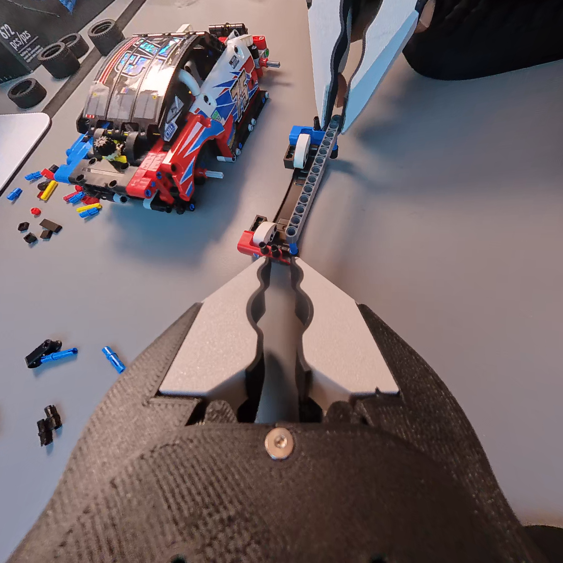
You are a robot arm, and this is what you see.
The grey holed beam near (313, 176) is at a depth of 158 millimetres.
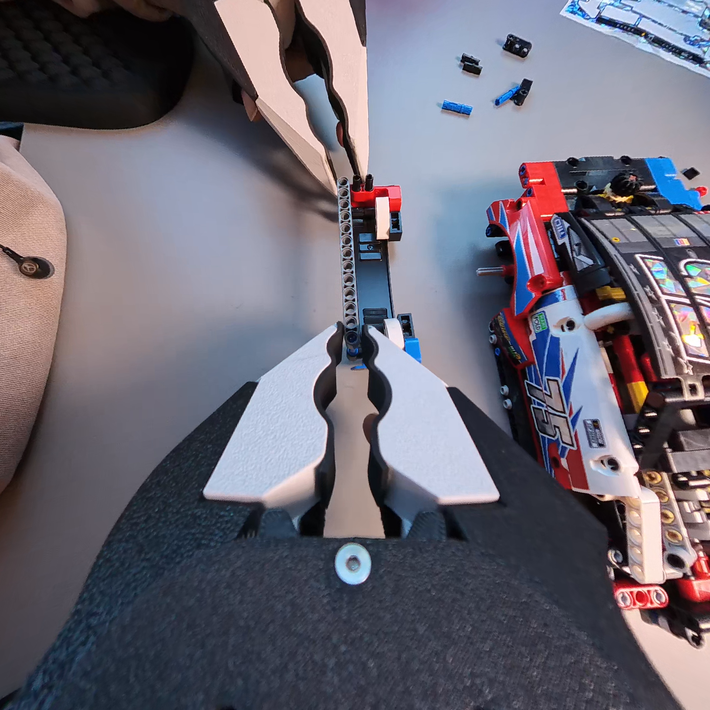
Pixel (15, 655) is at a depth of 138 millimetres.
